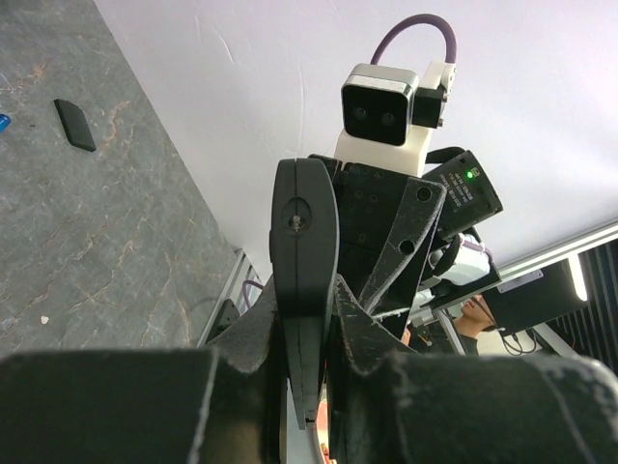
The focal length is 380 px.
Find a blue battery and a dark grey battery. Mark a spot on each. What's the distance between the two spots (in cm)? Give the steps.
Blue battery: pixel (5, 120), depth ≈ 33.0 cm
Dark grey battery: pixel (473, 202), depth ≈ 29.0 cm
Gap in the image plane ≈ 40.2 cm
Depth gap = 33.0 − 29.0 = 4.0 cm
Straight-line distance = √(gap in the image plane² + depth gap²) = √(40.2² + 4.0²) = 40.4 cm
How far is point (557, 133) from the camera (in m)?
0.75
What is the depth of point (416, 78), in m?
0.22
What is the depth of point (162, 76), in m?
0.70
